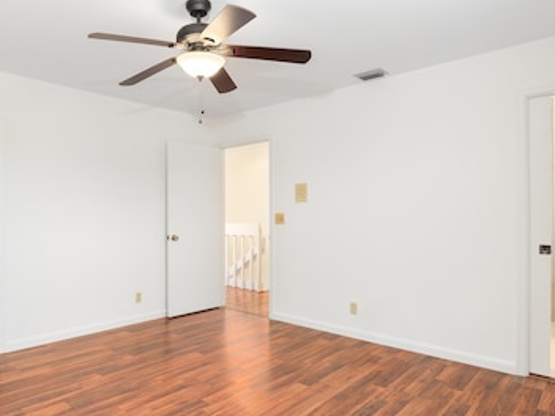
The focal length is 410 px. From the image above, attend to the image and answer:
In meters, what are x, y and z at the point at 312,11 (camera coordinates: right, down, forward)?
(0.19, -1.20, 2.58)

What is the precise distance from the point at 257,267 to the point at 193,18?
439 cm

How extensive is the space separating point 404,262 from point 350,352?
3.04 feet

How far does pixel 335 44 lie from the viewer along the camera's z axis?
310 centimetres

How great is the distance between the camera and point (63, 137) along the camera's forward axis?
12.1 feet

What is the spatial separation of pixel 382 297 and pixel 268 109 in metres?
2.36

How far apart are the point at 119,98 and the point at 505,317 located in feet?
13.2

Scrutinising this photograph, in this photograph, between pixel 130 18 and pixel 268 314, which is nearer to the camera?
pixel 130 18

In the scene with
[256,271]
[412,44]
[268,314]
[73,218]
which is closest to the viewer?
[412,44]

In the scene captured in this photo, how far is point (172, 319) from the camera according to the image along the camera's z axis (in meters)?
4.56

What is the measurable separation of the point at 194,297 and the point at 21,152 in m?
2.54

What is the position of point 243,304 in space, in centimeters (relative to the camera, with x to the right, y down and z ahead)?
(-50, 130, 541)

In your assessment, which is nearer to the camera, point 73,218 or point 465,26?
point 465,26

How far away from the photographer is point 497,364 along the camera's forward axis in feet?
11.1

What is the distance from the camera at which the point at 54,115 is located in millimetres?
3619

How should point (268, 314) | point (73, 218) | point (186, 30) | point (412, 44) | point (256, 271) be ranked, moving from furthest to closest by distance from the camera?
1. point (256, 271)
2. point (268, 314)
3. point (73, 218)
4. point (412, 44)
5. point (186, 30)

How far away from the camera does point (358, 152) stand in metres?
4.09

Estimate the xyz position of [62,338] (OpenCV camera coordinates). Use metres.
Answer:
(-2.08, 1.25, 3.61)

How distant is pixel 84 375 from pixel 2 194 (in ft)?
5.66

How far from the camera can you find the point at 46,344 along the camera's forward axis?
347 cm

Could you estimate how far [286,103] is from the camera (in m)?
4.57

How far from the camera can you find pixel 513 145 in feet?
11.0

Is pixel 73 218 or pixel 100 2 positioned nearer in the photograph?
pixel 100 2
